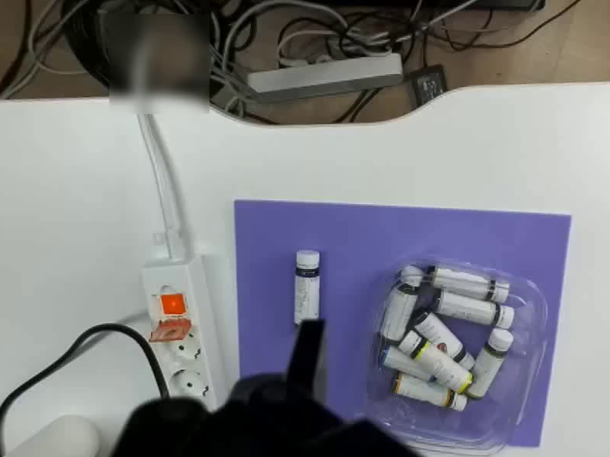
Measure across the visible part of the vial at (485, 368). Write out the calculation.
Actual size ≈ 7.8 cm
Edge pixels: (471, 397), (505, 330)
Size in pixels = √((505 - 471)² + (397 - 330)²) = 75 px
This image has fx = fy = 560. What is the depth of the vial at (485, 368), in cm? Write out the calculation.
Depth = focal length × actual size / size in pixels = 560 × 7.8 / 75 = 58.2 cm
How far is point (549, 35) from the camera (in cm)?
134.1
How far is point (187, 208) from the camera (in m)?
0.55
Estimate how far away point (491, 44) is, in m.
1.35
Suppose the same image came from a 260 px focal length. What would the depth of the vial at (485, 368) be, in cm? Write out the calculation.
Depth = focal length × actual size / size in pixels = 260 × 7.8 / 75 = 27.0 cm
